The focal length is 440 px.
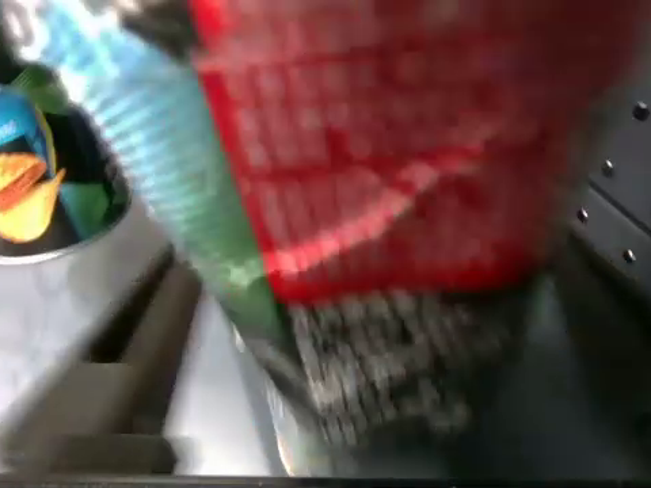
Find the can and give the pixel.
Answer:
(389,232)

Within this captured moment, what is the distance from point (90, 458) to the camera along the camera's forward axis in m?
0.06

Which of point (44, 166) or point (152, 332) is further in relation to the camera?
point (44, 166)

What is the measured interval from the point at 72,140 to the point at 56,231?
3.7 centimetres

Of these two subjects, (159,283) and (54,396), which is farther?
(159,283)

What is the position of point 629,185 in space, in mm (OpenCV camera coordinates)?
(116, -23, 162)

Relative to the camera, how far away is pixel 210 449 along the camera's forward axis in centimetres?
19.1

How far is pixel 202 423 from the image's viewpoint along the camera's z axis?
19.8 centimetres

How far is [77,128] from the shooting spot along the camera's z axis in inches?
6.52

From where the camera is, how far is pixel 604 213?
0.18 metres

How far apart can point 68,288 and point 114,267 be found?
1.00 inches

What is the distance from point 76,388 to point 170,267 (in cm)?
3.4

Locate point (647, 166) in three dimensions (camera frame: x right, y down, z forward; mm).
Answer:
(116, -28, 152)

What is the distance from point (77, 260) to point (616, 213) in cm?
27.4

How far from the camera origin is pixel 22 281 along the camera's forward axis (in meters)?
0.25

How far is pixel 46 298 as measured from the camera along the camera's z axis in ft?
0.80

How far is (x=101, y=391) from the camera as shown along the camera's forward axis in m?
0.07
